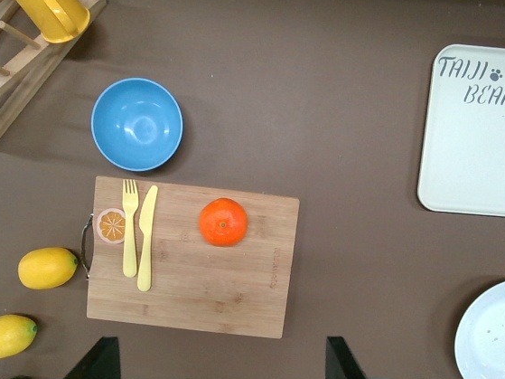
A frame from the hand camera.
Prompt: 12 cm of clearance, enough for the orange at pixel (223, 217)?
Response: yes

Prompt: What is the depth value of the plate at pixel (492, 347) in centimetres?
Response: 59.5 cm.

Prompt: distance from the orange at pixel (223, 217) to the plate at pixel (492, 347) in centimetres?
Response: It comes to 51.5 cm.

